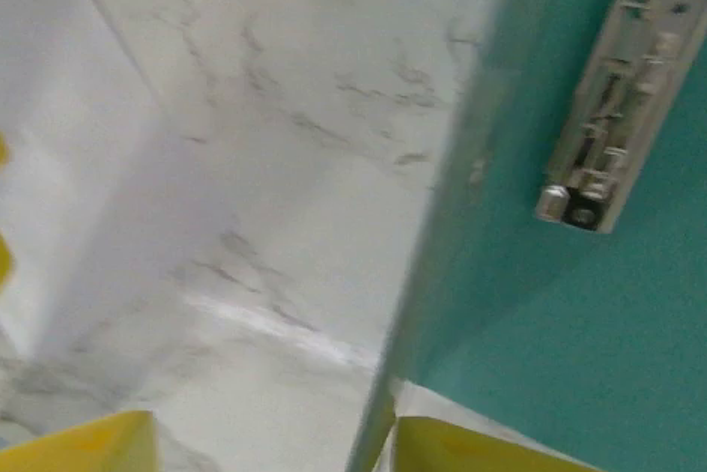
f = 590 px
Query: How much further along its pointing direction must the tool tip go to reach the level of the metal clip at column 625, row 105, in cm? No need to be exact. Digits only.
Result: 17
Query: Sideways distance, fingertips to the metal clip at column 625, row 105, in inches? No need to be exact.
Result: right by 6
